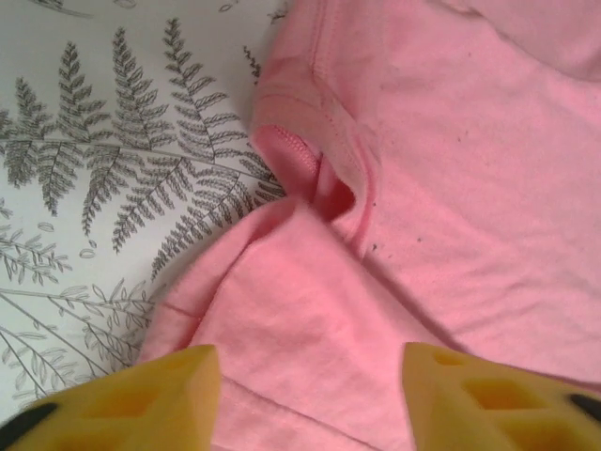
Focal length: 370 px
From the lens, the pink cloth at pixel (423, 188) is about 7.6 inches away.
Depth comparison of point (384, 394) and point (237, 212): the farther is point (384, 394).
The distance from the camera to point (443, 185) exceeds that to point (217, 421) by 1.1 inches.
The camera's distance to point (496, 23) comes out to 7.6 inches.
Point (356, 309) sits 7.2 inches from the camera.
Relative to the camera, point (88, 172) sits at a depth of 5.4 inches.
The Euclidean distance from point (496, 23) to point (356, 309) measures 6.6 inches.
